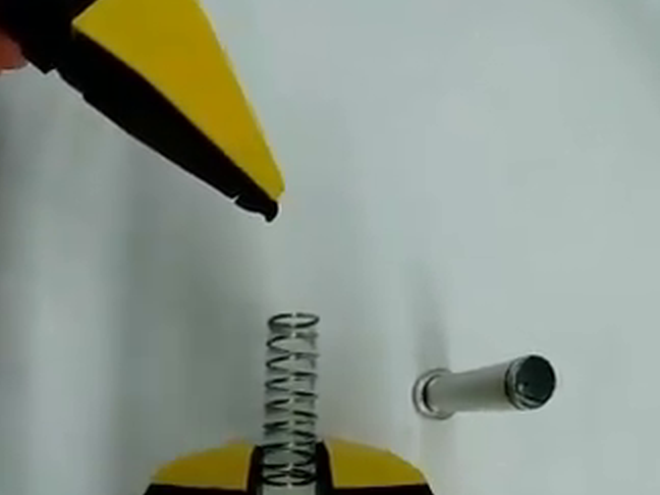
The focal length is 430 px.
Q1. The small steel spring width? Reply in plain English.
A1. Just about 0.015 m.

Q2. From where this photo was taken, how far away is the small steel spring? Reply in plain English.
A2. About 0.120 m.

